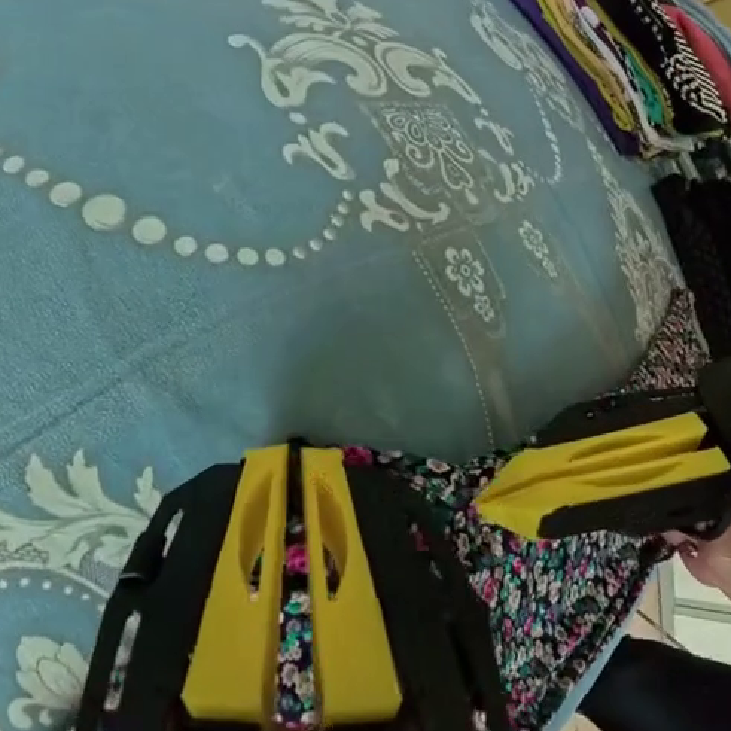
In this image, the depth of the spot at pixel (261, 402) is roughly 201 millimeters.
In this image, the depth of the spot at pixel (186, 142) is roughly 210 millimeters.
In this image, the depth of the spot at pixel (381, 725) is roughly 50 millimeters.
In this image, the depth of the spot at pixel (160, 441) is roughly 169 millimeters.
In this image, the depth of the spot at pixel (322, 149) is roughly 261 millimeters.
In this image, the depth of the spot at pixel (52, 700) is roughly 109 millimeters.
